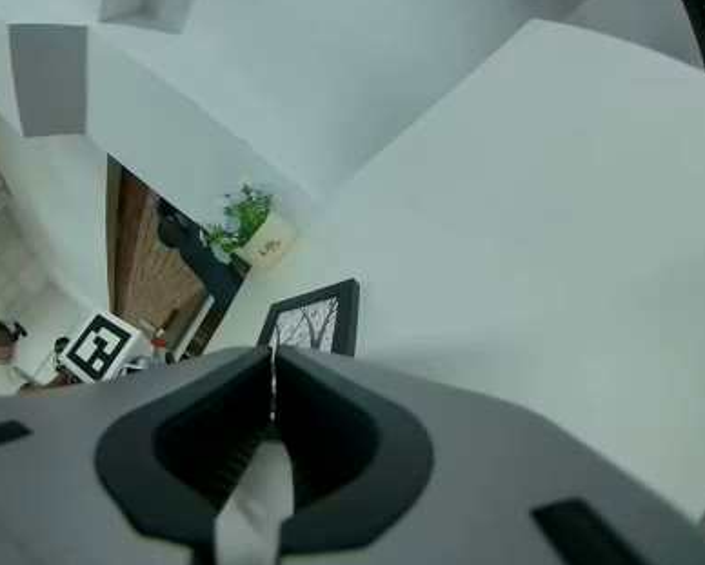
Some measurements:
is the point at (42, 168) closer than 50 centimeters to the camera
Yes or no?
no
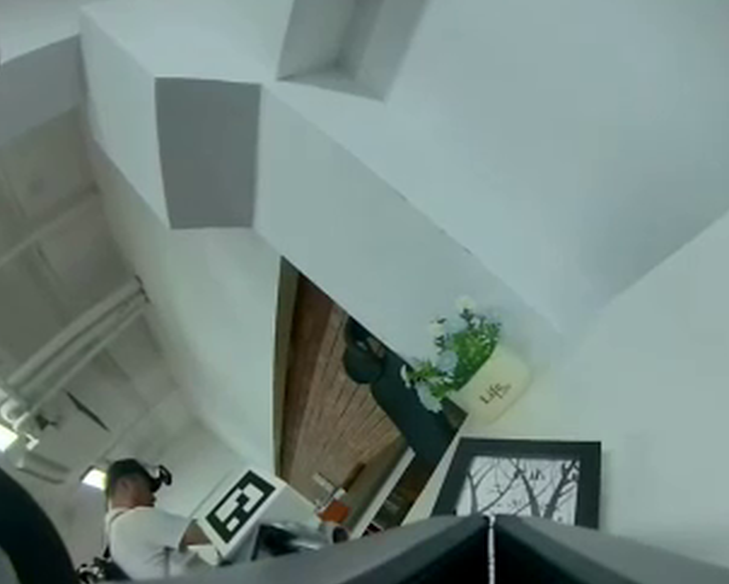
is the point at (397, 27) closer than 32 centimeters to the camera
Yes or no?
no
